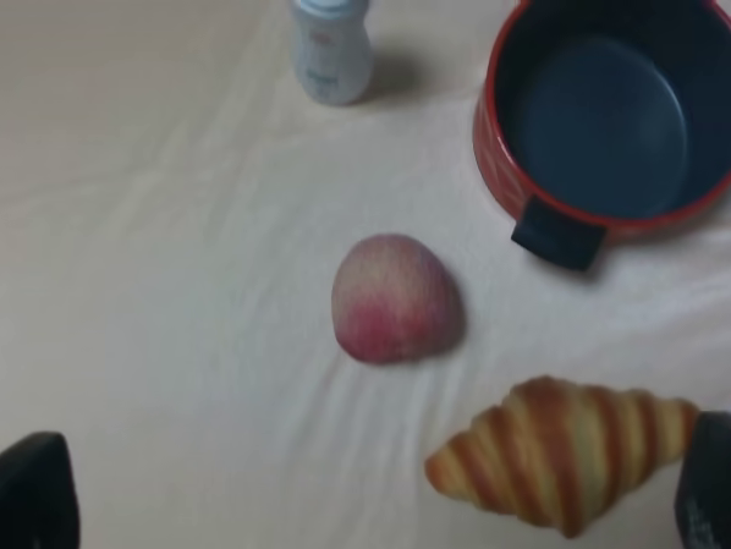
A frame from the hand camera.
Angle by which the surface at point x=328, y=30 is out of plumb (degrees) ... 5
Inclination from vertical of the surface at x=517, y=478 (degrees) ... 61
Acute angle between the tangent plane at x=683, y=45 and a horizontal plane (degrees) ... 89
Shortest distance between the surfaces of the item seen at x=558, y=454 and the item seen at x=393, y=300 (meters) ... 0.04
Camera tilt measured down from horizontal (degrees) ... 79
